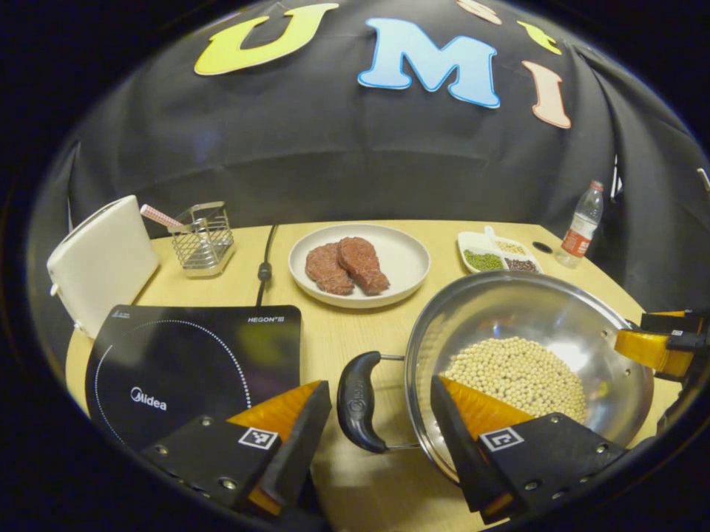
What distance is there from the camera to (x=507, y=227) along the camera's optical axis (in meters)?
0.54

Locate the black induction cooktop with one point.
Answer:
(190, 362)

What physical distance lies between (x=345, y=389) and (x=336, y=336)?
0.434 feet

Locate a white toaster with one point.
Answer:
(100,261)

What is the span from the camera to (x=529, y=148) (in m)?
0.46

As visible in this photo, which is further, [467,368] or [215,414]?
[467,368]

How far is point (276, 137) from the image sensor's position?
41.9cm

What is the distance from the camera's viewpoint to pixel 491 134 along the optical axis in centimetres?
44.9

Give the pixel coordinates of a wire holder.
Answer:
(203,236)

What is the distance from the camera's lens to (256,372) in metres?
0.15

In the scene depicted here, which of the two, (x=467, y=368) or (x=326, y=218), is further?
(x=326, y=218)

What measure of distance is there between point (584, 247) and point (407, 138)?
48.8 centimetres

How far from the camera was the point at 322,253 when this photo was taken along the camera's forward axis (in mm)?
372

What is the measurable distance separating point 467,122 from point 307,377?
2.153 feet

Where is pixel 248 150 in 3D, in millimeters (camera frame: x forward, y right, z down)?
(421, -238, -283)

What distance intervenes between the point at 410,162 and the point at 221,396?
574mm

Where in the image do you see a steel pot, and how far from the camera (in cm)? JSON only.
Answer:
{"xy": [538, 318], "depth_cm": 21.1}

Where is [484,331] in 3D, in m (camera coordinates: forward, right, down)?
(0.219, 0.138, 0.081)

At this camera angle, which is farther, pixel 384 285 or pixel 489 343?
pixel 384 285

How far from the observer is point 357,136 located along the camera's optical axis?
44.7 centimetres

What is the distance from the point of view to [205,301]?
0.981 ft
